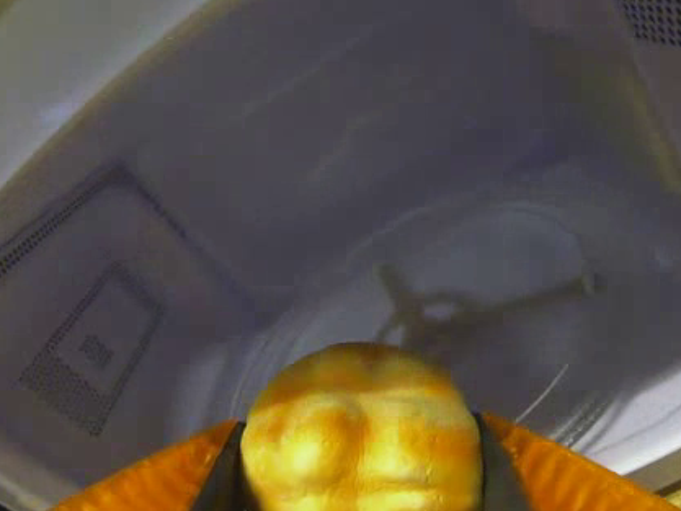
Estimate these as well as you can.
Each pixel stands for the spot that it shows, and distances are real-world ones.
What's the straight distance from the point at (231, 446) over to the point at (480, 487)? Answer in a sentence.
The Euclidean distance from the point at (231, 446) to the point at (480, 487) measures 6.4cm.
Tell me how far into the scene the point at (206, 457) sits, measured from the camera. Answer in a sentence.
From where the picture was taken, the point at (206, 457) is about 12.2cm away.
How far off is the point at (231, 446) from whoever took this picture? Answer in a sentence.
The camera is separated from the point at (231, 446) by 13.0cm.
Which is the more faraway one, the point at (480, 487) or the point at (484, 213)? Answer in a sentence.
Checking the point at (480, 487) against the point at (484, 213), the farther from the camera turns out to be the point at (484, 213).
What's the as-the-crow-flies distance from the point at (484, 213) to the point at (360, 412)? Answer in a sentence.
The segment joining the point at (484, 213) and the point at (360, 412) has a length of 18.1cm.
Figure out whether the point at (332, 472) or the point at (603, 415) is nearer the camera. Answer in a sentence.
Comparing how far the point at (603, 415) and the point at (332, 472) are from the camera, the nearer is the point at (332, 472).
